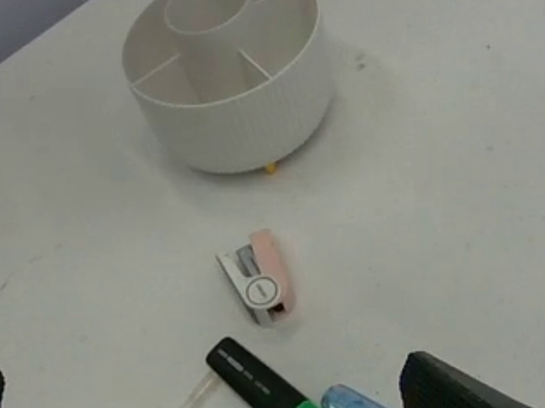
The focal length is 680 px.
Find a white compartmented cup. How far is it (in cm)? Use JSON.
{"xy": [226, 66], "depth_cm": 47.0}
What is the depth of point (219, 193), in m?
0.53
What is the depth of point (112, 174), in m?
0.57
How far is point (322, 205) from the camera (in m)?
0.49
